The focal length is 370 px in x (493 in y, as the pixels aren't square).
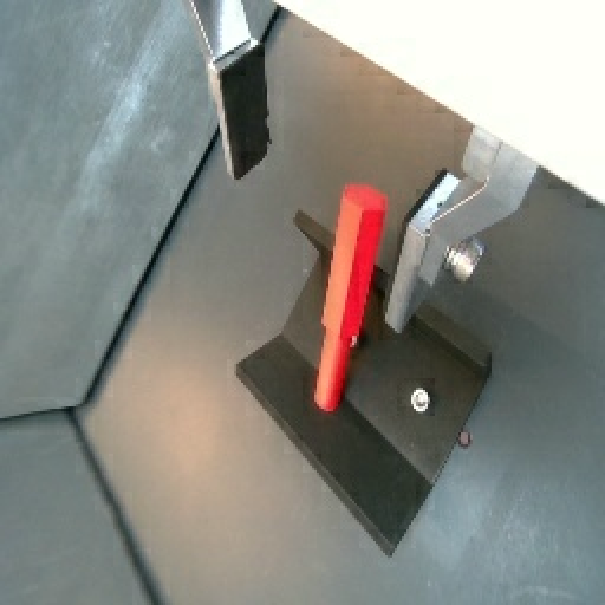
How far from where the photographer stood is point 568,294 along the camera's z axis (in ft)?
0.633

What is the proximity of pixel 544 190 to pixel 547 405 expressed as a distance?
91mm

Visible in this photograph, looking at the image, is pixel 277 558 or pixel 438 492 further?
pixel 277 558

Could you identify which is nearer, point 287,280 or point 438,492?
point 438,492

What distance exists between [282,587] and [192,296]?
0.180 meters

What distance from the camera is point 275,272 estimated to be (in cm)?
28.0

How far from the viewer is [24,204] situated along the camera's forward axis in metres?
0.314

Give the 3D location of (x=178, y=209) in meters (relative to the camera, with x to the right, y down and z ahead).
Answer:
(-0.109, -0.065, 0.343)

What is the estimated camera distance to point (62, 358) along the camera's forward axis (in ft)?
1.093

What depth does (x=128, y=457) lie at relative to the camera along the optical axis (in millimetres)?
311

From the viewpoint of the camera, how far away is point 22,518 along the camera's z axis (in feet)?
0.950

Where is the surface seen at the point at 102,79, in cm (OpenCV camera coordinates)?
(-16.5, -14.3, 31.2)

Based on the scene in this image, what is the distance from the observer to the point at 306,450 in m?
0.202

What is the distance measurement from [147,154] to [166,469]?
202mm

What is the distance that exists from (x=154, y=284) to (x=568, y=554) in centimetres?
32.3

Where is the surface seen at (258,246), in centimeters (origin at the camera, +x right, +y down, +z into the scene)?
(-2.9, -3.3, 29.2)

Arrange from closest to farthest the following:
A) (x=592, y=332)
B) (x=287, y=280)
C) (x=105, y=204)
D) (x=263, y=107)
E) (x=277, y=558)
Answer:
1. (x=263, y=107)
2. (x=592, y=332)
3. (x=277, y=558)
4. (x=287, y=280)
5. (x=105, y=204)

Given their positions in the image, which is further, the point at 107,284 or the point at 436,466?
the point at 107,284

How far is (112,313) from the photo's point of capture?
0.335 metres

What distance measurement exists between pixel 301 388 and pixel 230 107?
132mm

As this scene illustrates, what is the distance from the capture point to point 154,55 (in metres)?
0.316

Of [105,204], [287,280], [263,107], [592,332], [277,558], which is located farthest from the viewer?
[105,204]

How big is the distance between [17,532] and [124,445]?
85 millimetres
